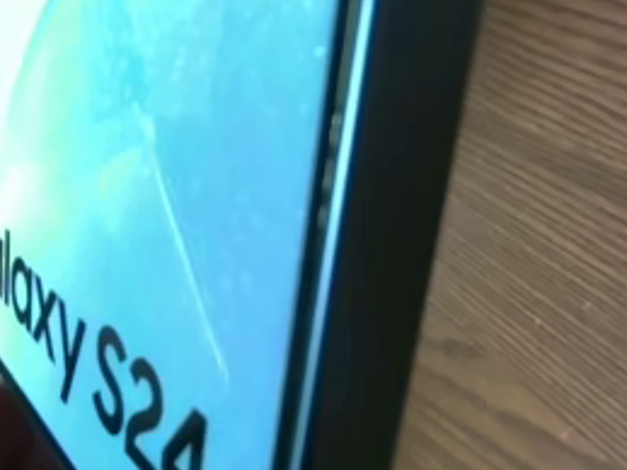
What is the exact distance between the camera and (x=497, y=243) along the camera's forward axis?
325mm

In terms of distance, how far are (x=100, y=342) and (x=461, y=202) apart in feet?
0.958

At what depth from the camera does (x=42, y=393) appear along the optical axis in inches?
2.89

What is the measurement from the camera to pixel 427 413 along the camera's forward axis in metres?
0.371

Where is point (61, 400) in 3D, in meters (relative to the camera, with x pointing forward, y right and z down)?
(0.069, -0.023, 0.015)

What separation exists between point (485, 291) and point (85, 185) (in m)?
0.285

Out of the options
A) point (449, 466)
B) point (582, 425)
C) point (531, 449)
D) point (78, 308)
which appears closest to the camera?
point (78, 308)

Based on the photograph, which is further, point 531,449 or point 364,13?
point 531,449

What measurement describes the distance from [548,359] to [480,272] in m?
0.046

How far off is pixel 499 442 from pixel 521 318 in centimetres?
5.4

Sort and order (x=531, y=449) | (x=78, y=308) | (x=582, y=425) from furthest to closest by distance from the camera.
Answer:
(x=531, y=449) → (x=582, y=425) → (x=78, y=308)

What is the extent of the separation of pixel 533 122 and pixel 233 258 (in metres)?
0.273

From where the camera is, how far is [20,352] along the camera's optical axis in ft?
0.254

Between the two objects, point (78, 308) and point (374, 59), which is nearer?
point (374, 59)

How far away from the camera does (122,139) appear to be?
0.187ft

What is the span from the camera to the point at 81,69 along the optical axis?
0.062 m

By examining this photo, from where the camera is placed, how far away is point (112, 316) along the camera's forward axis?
0.059 meters

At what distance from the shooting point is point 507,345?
1.061ft

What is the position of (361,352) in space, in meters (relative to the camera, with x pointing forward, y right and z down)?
(0.043, 0.002, 0.006)

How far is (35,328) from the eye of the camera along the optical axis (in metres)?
0.073

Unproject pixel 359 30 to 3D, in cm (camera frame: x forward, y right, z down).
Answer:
(3.9, 0.2, -1.0)

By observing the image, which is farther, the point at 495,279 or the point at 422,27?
the point at 495,279
